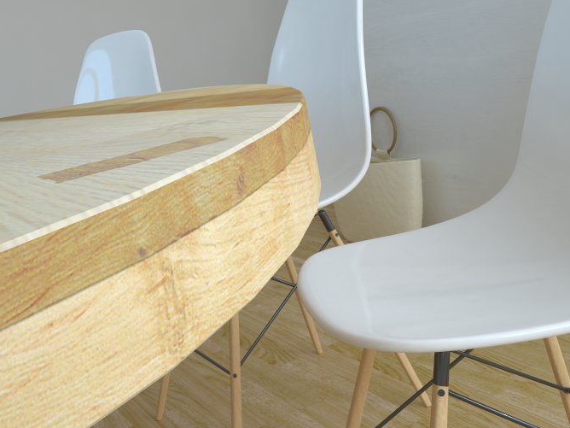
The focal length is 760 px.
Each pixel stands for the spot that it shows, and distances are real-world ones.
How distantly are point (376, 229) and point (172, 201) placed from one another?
2.39m

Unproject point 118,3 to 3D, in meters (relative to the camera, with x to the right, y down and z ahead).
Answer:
(-1.05, -1.32, 4.64)

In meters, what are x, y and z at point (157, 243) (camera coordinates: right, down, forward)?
(-0.05, 0.01, 0.27)

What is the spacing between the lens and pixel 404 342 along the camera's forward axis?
2.34ft

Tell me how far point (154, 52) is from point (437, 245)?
4.04 m

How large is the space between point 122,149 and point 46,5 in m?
4.38

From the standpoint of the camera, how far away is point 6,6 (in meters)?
4.31

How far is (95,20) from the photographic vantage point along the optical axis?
15.0ft

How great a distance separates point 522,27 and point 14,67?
324cm

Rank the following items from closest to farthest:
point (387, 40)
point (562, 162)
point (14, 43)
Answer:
1. point (562, 162)
2. point (387, 40)
3. point (14, 43)

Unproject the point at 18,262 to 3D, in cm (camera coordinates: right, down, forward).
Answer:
(-8, 1, 22)

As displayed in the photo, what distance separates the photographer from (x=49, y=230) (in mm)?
232

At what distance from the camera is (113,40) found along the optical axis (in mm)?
2278

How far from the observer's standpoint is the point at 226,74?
16.6 ft

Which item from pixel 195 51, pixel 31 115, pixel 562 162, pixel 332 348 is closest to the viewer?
pixel 562 162

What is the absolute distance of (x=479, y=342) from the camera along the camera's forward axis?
701mm

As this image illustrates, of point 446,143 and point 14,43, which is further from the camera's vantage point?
point 14,43

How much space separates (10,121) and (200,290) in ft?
4.02

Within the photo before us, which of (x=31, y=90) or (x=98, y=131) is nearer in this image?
(x=98, y=131)

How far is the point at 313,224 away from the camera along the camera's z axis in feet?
10.6

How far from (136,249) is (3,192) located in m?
0.11

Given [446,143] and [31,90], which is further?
[31,90]

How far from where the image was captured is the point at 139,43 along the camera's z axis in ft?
7.29
